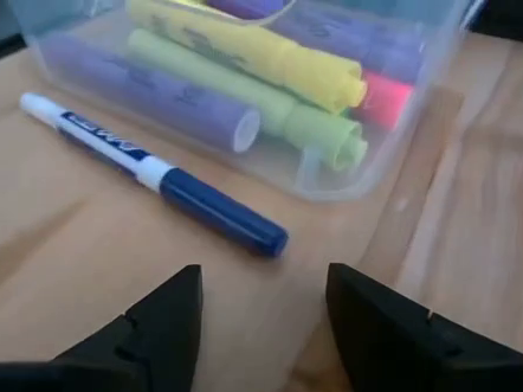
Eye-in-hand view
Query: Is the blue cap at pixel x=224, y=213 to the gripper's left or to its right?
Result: left
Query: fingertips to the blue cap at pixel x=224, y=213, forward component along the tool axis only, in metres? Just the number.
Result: 0.009
